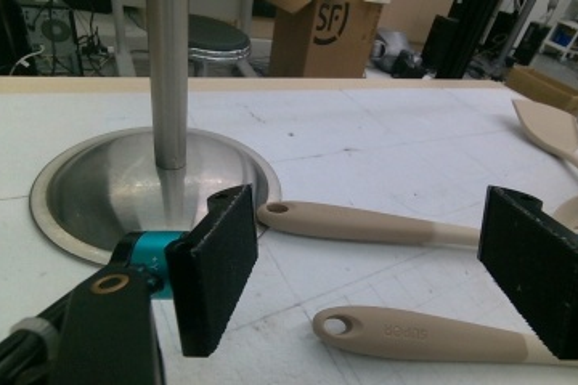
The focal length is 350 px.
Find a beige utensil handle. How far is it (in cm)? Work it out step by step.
Location: (304, 218)
Edges: (366, 239), (369, 212)
Span in pixels = sqrt((369 - 366)**2 + (239 - 212)**2) = 27 px
Real span ~ 1.8 cm
Depth = focal length * real span / span in pixels = 350 * 1.8 / 27 = 23.3 cm
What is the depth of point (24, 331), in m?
0.059
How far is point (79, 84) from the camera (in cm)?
31.1
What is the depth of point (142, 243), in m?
0.080
